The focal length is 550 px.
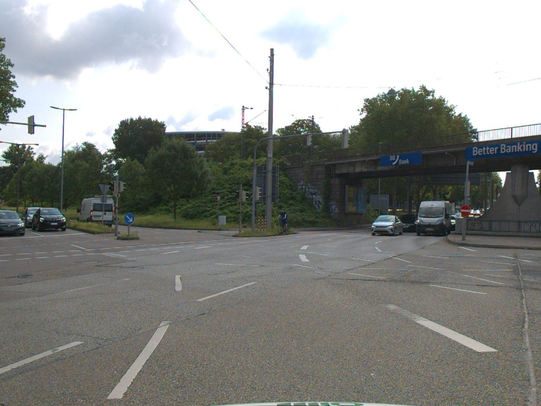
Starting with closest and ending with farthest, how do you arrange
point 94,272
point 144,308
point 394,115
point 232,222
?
point 144,308 → point 94,272 → point 232,222 → point 394,115

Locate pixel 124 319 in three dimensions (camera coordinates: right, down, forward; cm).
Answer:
(-238, 181, 902)

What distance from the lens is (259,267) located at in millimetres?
19196

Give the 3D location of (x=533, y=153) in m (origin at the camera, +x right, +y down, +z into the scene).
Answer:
(17.88, -3.21, 36.42)

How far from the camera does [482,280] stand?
1418cm

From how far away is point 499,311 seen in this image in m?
9.05

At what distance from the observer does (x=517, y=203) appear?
126 ft

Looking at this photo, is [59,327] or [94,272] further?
[94,272]

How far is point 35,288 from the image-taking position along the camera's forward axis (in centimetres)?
1501

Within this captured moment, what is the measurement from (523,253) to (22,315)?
2338 centimetres

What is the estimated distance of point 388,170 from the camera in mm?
48688

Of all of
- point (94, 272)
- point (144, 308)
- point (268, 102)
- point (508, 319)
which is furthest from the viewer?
point (268, 102)

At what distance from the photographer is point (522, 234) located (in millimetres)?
35004

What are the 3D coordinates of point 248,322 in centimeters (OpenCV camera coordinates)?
(-34, 172, 829)

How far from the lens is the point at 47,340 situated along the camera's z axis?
24.8 feet

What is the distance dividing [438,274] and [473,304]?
6.26m

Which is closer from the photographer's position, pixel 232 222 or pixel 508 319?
pixel 508 319

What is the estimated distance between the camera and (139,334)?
7.66 m

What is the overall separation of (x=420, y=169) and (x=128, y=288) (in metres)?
37.4

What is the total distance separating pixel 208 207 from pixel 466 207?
3683 centimetres

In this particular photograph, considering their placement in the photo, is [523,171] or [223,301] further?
[523,171]

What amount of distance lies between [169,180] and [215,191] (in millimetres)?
10841

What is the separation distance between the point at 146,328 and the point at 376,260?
15497mm
